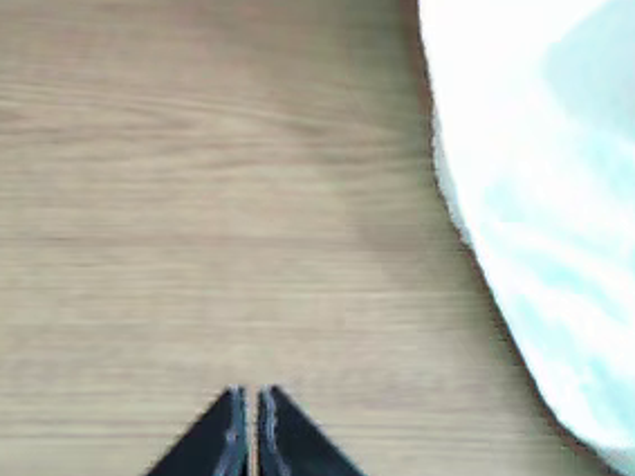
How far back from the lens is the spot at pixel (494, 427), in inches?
10.4 in
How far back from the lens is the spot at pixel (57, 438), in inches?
9.3 in
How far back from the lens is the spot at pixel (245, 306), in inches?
10.7 in
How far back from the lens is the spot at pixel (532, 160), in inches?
12.9 in
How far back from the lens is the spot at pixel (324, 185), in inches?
12.2 in
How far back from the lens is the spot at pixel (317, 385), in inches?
10.3 in
